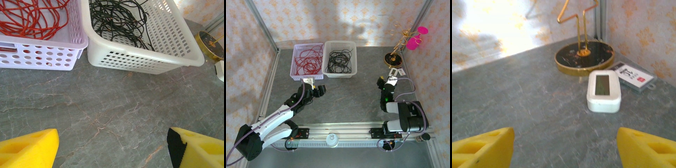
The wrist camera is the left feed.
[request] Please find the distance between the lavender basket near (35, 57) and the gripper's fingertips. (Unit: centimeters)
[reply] About 17.7cm.
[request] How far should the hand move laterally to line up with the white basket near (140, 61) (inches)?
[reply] That's 2.1in right.
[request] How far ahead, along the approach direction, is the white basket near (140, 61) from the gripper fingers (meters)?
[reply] 0.185m more.
